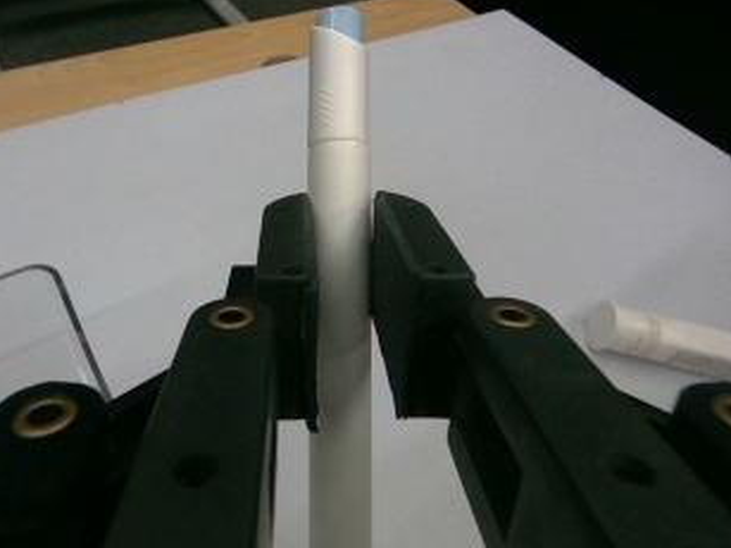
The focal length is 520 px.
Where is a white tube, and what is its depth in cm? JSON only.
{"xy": [720, 353], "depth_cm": 26.1}
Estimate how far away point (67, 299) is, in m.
0.150
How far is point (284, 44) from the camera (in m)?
0.472
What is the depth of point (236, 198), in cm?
31.9
